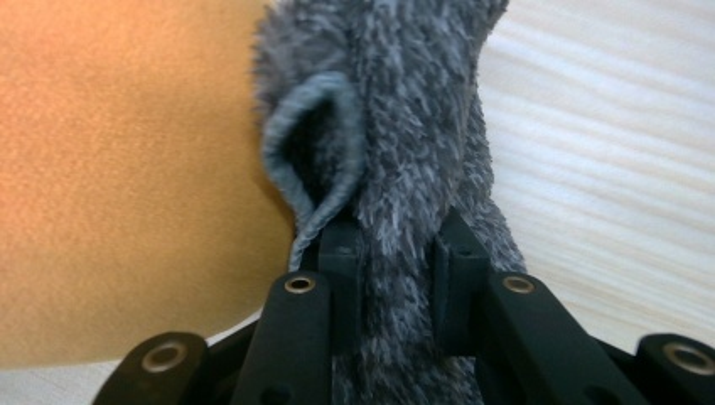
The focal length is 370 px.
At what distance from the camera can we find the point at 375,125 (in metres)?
0.08

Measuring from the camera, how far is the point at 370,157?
84mm

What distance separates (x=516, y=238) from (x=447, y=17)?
10.0 cm

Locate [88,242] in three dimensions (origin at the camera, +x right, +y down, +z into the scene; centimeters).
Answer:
(-6.8, 1.0, 9.2)

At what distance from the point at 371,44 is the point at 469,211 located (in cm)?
5.3

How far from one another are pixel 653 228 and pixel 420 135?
0.13 m

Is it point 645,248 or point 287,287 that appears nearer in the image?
point 287,287

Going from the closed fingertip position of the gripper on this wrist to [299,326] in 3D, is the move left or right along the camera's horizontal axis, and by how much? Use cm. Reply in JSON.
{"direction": "left", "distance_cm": 1.8}

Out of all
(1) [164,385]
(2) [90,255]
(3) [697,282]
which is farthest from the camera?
(3) [697,282]

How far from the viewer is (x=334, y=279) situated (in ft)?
0.25

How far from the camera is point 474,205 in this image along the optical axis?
0.347 feet

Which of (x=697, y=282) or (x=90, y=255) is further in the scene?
(x=697, y=282)

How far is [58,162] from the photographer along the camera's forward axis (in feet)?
0.28

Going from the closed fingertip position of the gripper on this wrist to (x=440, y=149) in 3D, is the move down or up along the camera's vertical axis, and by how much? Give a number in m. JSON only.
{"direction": "up", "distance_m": 0.021}

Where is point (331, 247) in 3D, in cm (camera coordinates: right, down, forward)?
(-0.5, 0.9, 7.8)

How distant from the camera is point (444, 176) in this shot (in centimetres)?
8.5

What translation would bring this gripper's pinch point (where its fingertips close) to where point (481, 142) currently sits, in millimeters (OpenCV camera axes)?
(30, -27, 0)

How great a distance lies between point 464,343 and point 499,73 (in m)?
0.13

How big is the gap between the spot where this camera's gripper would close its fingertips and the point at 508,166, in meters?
0.07

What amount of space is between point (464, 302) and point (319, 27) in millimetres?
67

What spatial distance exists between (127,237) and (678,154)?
213 millimetres

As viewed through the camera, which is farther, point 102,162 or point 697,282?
point 697,282

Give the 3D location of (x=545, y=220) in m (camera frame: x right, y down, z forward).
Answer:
(0.078, 0.007, 0.150)

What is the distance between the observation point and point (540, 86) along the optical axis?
0.540ft

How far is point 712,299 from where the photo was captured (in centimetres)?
14.4

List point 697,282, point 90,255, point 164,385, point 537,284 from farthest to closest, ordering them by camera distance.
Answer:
1. point 697,282
2. point 90,255
3. point 537,284
4. point 164,385

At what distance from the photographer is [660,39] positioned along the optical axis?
17.2cm
